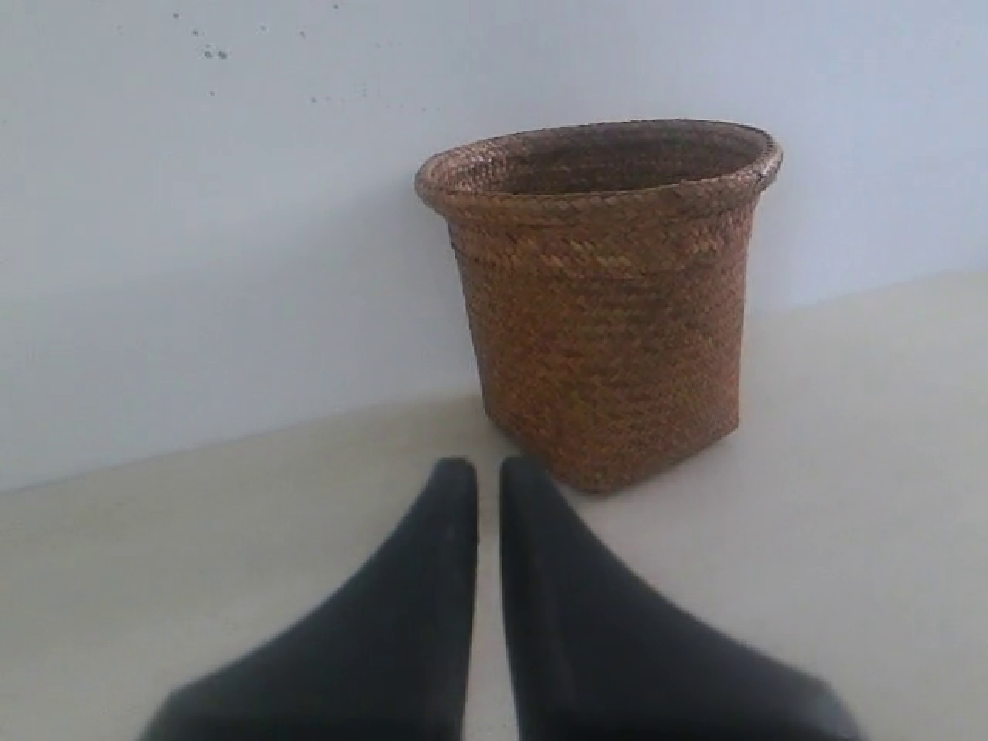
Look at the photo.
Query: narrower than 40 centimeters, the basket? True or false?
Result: True
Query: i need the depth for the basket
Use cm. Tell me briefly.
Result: Roughly 48.1 centimeters from the viewpoint.
